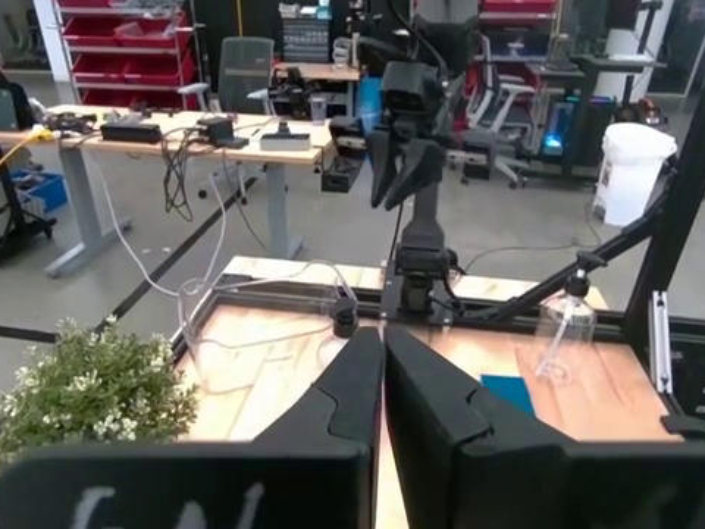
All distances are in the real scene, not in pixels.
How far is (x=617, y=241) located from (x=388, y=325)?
383 mm

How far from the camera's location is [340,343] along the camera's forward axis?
0.783 meters

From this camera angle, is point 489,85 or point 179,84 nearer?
point 489,85

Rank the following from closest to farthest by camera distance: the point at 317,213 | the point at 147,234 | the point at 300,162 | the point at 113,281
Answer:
the point at 300,162, the point at 113,281, the point at 147,234, the point at 317,213

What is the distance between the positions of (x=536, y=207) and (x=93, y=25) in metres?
4.354

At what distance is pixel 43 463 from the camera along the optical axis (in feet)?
0.111

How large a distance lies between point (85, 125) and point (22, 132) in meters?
0.287

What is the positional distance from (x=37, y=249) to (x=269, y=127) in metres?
1.723

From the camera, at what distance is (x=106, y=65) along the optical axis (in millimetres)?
4637

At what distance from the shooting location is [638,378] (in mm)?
731

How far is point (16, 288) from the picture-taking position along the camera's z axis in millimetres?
2467

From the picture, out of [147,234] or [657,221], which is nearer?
[657,221]

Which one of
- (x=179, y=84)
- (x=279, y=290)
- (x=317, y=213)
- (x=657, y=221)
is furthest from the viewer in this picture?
(x=179, y=84)

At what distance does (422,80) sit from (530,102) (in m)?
3.732

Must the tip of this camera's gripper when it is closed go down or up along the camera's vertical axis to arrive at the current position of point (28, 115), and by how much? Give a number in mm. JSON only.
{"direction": "up", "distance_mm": 753}

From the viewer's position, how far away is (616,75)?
366.9 cm

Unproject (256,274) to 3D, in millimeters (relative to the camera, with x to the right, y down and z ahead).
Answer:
(-193, 19, 947)

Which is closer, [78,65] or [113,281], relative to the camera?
[113,281]

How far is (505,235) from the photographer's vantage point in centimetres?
310.3

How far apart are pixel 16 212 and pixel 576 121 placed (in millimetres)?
3864

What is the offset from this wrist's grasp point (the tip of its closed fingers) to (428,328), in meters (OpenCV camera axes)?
(0.123, 0.091, 0.717)

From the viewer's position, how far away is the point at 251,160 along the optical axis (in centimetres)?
199.1

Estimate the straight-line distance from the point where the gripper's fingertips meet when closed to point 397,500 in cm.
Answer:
49.7

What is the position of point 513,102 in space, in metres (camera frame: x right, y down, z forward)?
(1.275, -1.289, 3.810)

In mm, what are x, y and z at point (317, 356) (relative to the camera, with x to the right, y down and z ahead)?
(-55, 146, 754)

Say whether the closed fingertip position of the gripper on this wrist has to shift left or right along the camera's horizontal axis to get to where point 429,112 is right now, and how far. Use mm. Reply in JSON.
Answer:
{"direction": "right", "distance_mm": 72}

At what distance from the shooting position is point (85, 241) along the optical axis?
2.780 m
